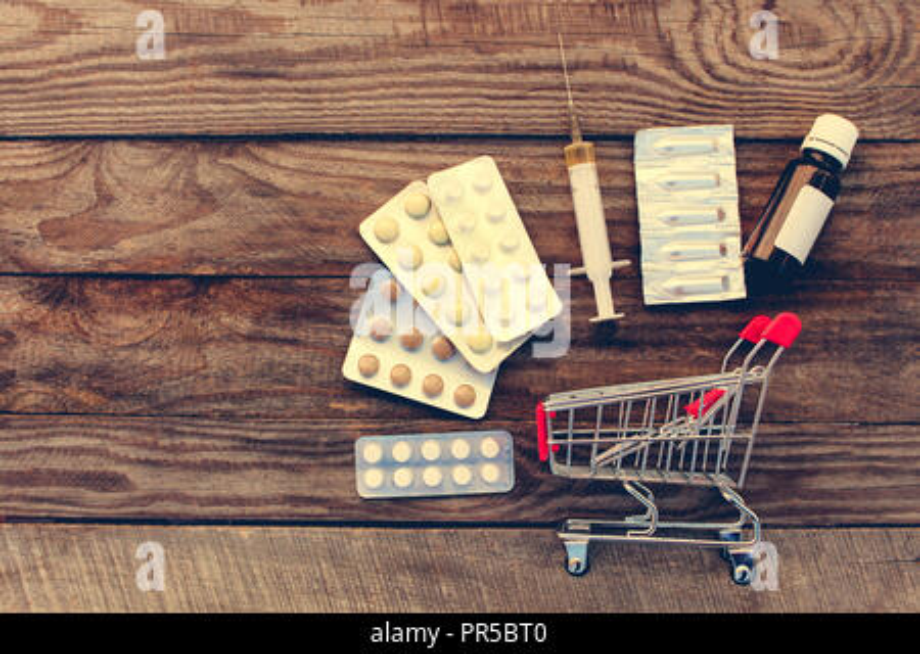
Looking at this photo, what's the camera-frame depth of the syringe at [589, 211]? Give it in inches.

20.0

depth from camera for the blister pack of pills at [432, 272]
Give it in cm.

51.0

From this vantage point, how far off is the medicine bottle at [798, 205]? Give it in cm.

49.3

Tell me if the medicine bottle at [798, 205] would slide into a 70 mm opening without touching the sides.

Yes.

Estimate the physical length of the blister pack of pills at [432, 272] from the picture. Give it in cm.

9.3

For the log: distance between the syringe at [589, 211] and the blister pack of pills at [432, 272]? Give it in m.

0.079

